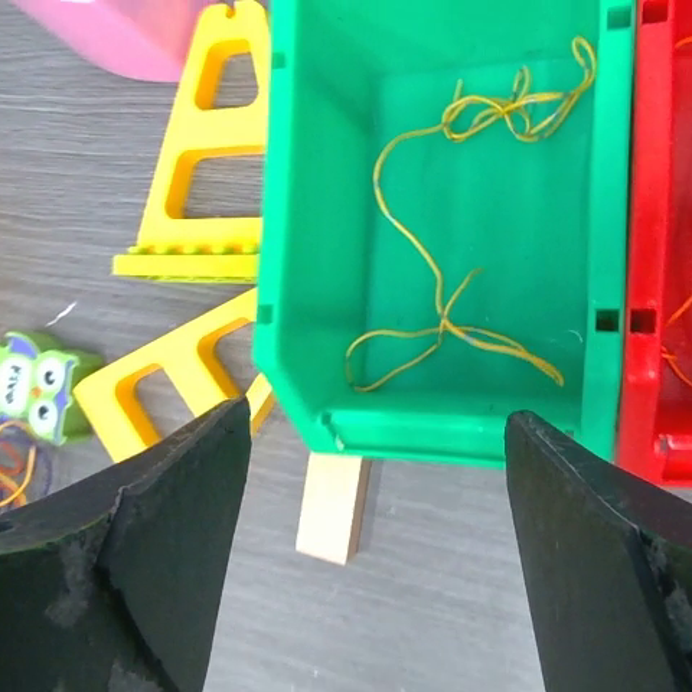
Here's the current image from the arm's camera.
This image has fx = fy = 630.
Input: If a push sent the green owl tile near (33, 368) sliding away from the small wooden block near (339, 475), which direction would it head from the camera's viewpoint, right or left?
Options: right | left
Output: left
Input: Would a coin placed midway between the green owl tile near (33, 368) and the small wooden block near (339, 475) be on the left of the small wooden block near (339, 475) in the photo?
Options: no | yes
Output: yes
